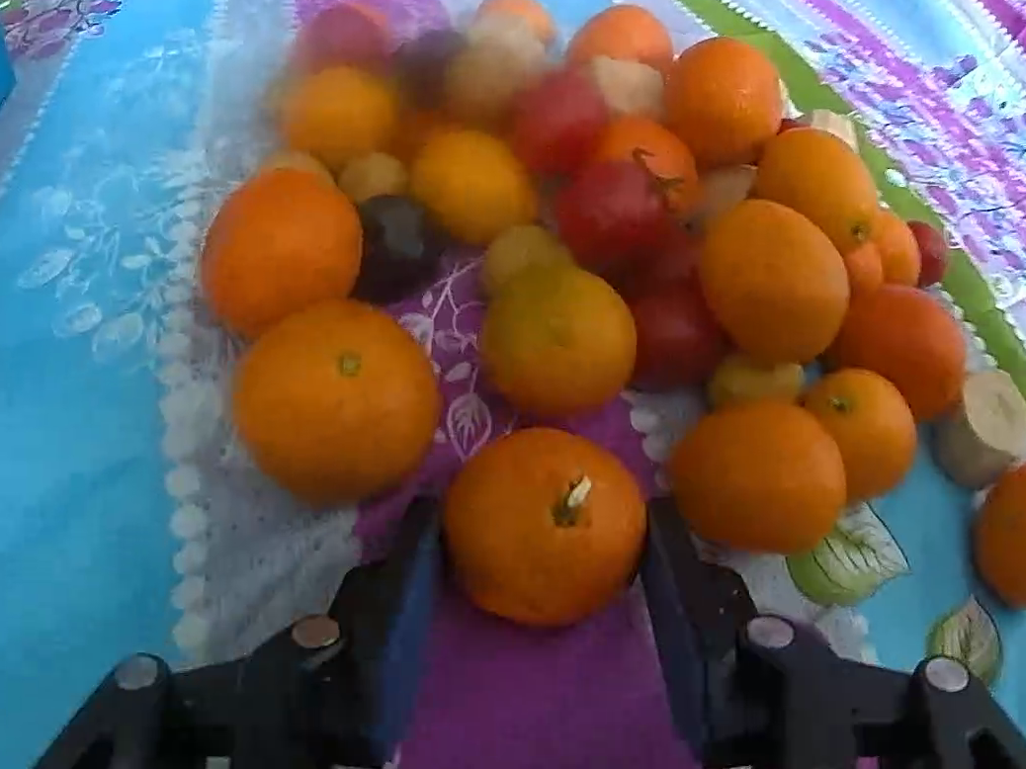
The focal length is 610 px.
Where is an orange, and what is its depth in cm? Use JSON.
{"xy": [337, 406], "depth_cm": 10.3}
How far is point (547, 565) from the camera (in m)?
0.100
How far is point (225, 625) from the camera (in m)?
0.098
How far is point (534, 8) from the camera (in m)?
0.241
